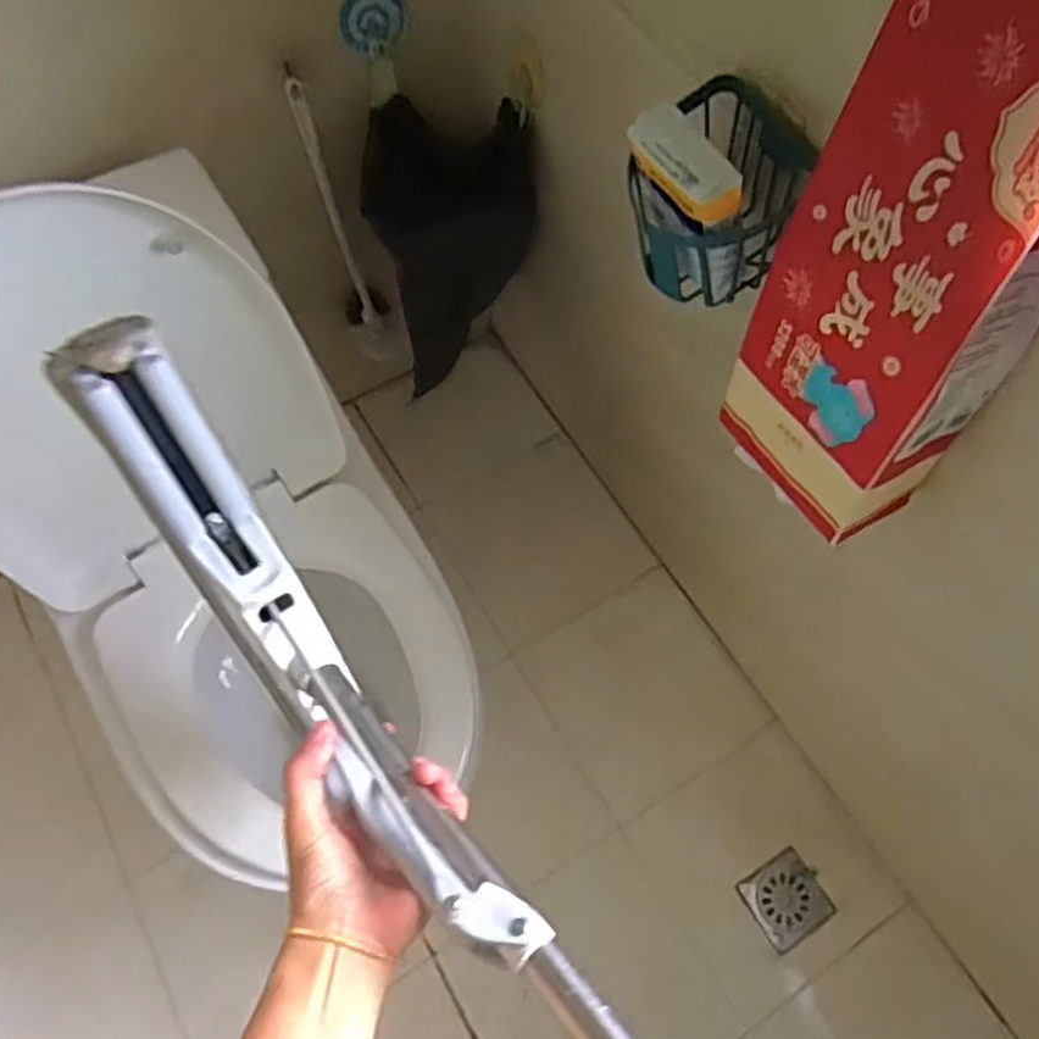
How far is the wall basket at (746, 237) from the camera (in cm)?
68.6
